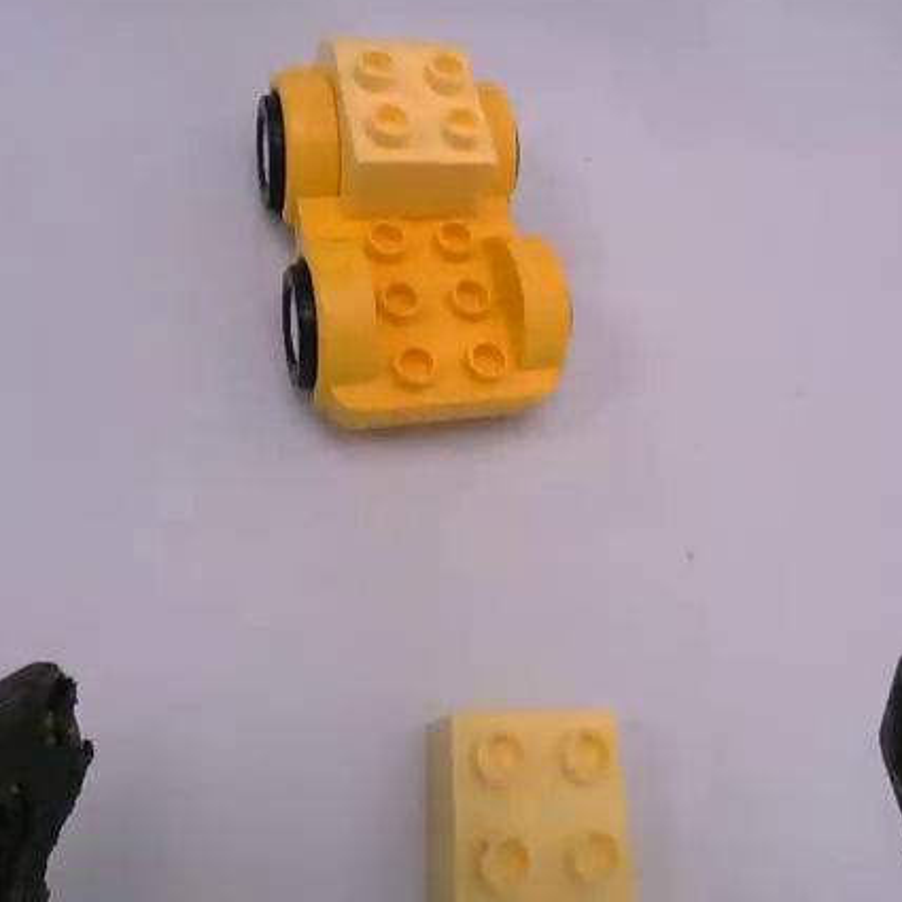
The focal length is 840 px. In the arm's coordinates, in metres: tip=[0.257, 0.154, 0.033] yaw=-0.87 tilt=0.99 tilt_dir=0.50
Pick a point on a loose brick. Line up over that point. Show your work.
Loose brick: pixel (531, 809)
Spot straight below the gripper: (369, 770)
Gap right in the picture ≈ 0.025 m
Gap up in the picture ≈ -0.008 m
Picture right, in the arm's axes = (cos(yaw), sin(yaw)) = (cos(-0.87), sin(-0.87)) = (0.645, -0.764)
Picture up, in the arm's axes = (-sin(yaw), cos(yaw)) = (0.764, 0.645)
Move = gap right × picture right + gap up × picture up = 0.025 × (0.645, -0.764) + (-0.008) × (0.764, 0.645) = (0.010, -0.024) m
Goal = tip + move = (0.257, 0.154) + (0.010, -0.024) = (0.267, 0.130) m
Length of the move = √(0.010² + (-0.024)²) = 0.026 m
Lined up to begin with (within 0.02 m)? 0.026 ≥ 0.02, so no
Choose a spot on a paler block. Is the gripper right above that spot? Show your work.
Paler block: pixel (421, 170)
Spot straight below the gripper: (369, 770)
Gap right in the picture ≈ -0.003 m
Gap up in the picture ≈ 0.113 m
Picture right, in the arm's axes = (cos(yaw), sin(yaw)) = (cos(-0.87), sin(-0.87)) = (0.645, -0.764)
Picture up, in the arm's axes = (-sin(yaw), cos(yaw)) = (0.764, 0.645)
Move = gap right × picture right + gap up × picture up = -0.003 × (0.645, -0.764) + 0.113 × (0.764, 0.645) = (0.084, 0.075) m
Goal = tip + move = (0.257, 0.154) + (0.084, 0.075) = (0.341, 0.229) m
Length of the move = √(0.084² + 0.075²) = 0.113 m
Lined up (within 0.02 m)? 0.113 ≥ 0.02, so no
